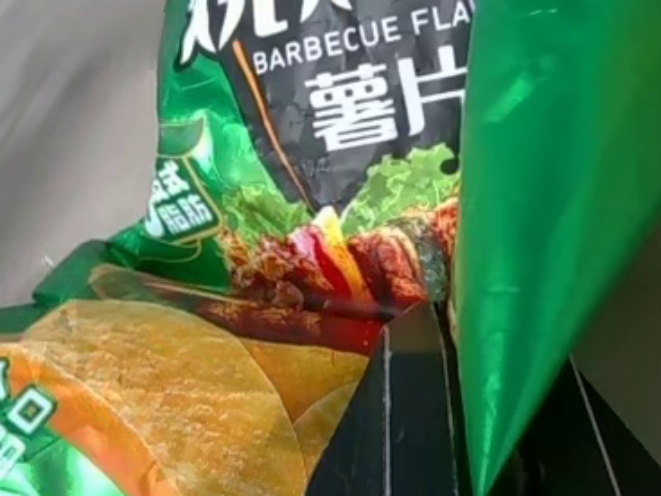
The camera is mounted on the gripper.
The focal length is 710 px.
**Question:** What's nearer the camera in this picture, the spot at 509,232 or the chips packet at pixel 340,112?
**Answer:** the spot at 509,232

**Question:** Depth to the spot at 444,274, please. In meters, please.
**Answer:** 0.103 meters

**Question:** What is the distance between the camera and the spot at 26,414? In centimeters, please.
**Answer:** 10.1 centimeters

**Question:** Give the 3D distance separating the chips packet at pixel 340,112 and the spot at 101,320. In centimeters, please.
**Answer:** 4.9 centimeters

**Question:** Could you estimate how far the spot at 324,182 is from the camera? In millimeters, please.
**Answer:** 112 millimeters

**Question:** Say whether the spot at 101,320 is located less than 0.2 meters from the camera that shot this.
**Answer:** yes

